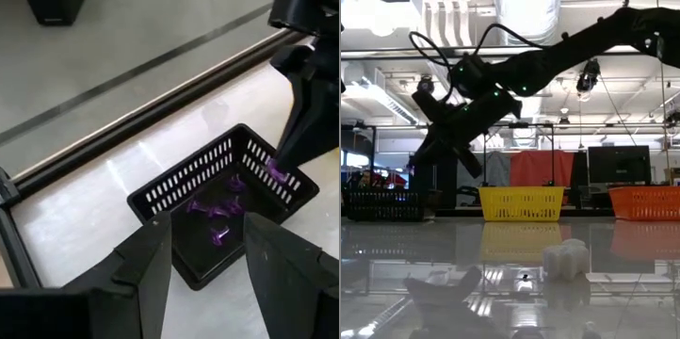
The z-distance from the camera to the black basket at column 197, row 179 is 35 centimetres.
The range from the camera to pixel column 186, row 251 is 32 centimetres.
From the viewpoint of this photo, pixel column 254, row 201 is 34 centimetres away.
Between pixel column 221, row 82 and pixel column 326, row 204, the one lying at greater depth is pixel column 221, row 82.
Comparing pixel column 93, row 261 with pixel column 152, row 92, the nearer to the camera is pixel column 93, row 261.
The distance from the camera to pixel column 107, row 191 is 37 centimetres.
